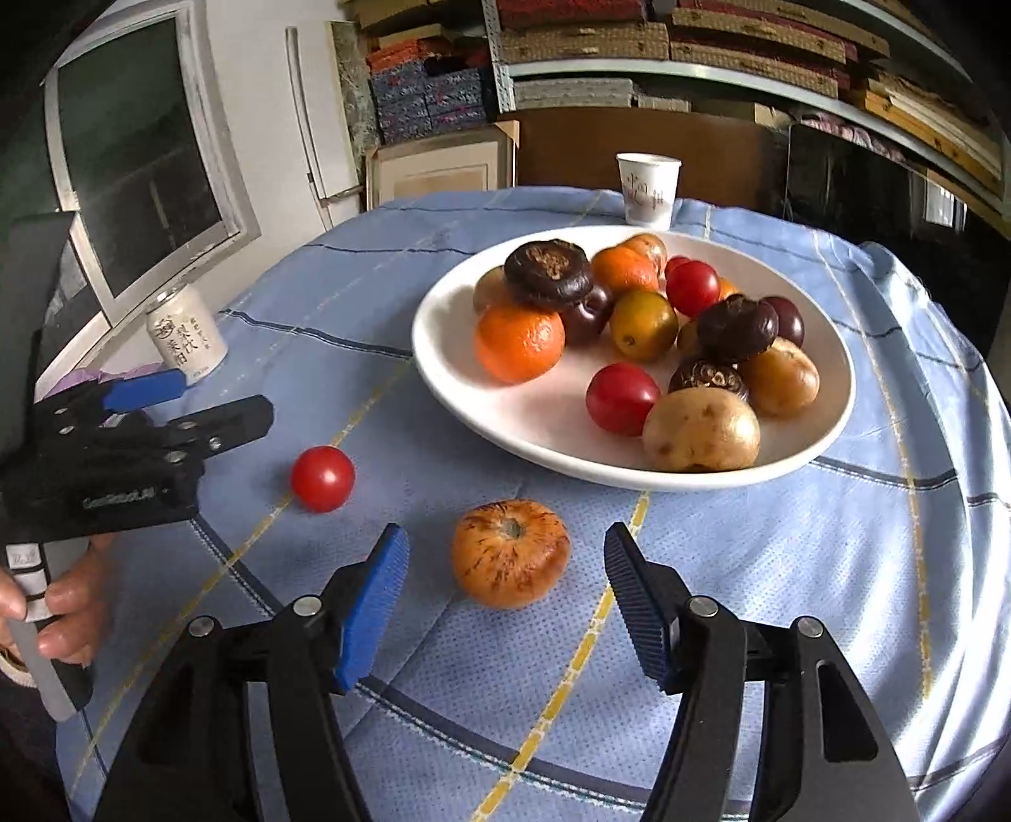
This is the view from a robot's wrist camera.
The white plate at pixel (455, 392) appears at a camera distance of 16.6 cm.
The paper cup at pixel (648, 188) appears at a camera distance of 33.8 cm.
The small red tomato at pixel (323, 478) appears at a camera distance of 15.5 cm.
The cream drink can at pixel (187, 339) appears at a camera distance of 24.9 cm.
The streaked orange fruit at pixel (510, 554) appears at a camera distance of 11.8 cm.
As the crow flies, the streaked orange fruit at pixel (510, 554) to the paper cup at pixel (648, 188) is 39.9 cm.
